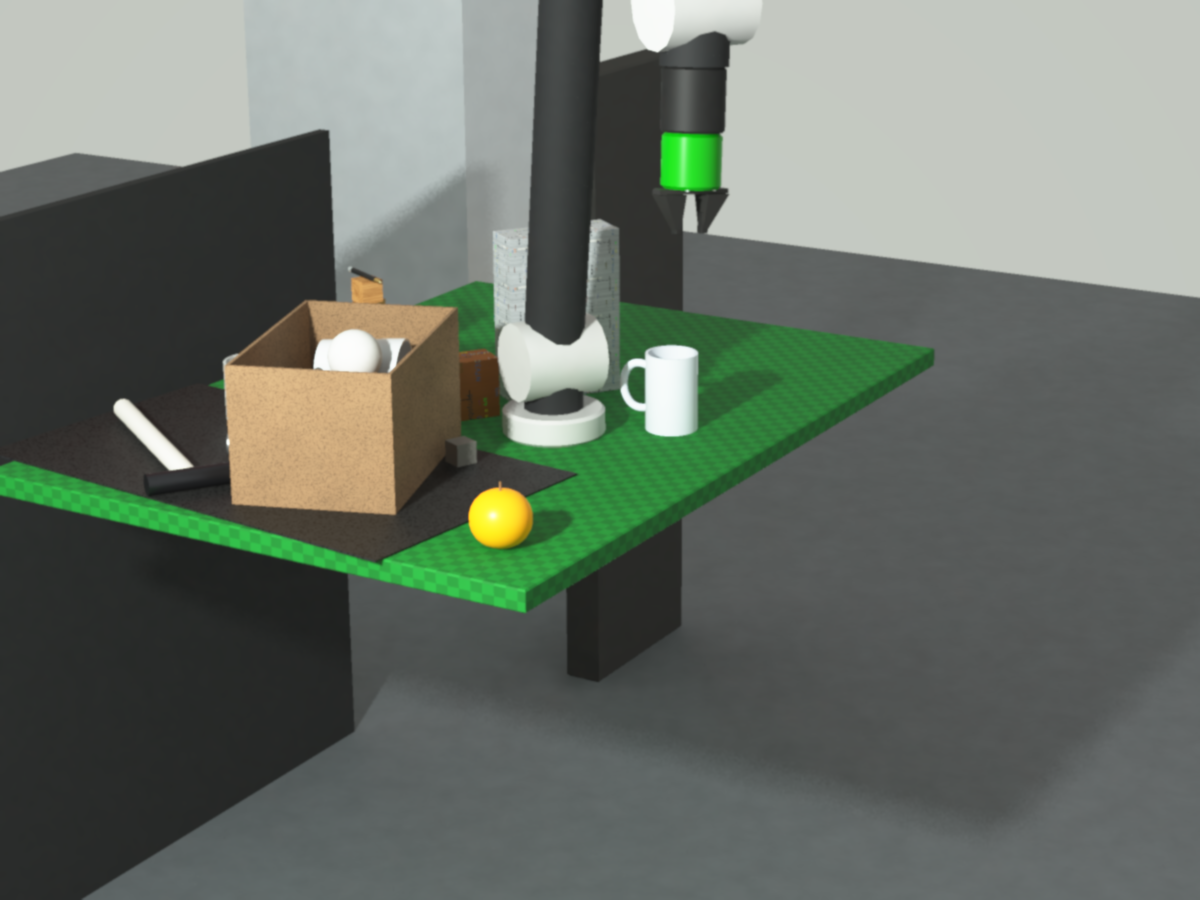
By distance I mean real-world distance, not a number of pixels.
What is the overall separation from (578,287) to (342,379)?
380mm

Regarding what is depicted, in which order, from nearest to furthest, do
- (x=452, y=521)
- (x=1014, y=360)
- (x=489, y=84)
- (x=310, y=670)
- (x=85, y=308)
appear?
(x=452, y=521), (x=85, y=308), (x=310, y=670), (x=489, y=84), (x=1014, y=360)

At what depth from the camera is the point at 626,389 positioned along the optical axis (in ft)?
10.370

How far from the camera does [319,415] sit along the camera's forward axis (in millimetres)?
2825

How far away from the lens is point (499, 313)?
326.0 cm

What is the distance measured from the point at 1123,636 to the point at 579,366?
6.489 ft

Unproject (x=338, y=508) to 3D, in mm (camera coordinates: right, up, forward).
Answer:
(-306, -68, 2857)

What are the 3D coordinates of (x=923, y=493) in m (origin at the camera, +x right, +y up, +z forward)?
(0.727, -0.098, 5.490)

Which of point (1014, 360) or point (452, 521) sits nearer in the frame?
point (452, 521)

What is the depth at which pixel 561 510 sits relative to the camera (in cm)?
286.2

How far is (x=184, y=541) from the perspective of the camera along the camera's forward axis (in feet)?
12.535

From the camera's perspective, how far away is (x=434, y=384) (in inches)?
117.36

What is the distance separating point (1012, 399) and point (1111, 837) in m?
2.380

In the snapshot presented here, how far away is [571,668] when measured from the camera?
4527 mm

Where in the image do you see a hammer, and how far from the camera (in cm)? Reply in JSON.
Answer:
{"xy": [170, 458], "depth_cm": 297.6}

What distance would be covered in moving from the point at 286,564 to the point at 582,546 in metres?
1.407

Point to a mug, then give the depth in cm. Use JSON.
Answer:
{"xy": [667, 389], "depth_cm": 310.7}

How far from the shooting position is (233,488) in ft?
9.438

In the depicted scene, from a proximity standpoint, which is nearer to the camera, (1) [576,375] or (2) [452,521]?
(2) [452,521]
